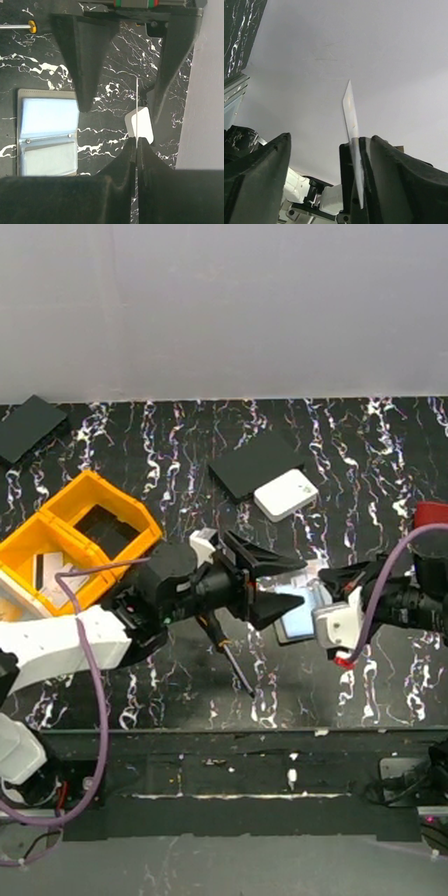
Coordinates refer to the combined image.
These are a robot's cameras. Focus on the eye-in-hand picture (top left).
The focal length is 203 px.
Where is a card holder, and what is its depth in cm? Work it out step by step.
Pixel: (48, 133)
Edge pixels: (16, 132), (76, 133)
Apparent span = √((76 - 16)² + (133 - 132)²) = 60 px
True span ≈ 10.0 cm
Distance from the camera = focal length · true span / apparent span = 203 · 10.0 / 60 = 33.8 cm
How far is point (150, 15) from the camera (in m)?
0.15
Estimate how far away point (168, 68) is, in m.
0.14
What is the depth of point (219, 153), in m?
0.65
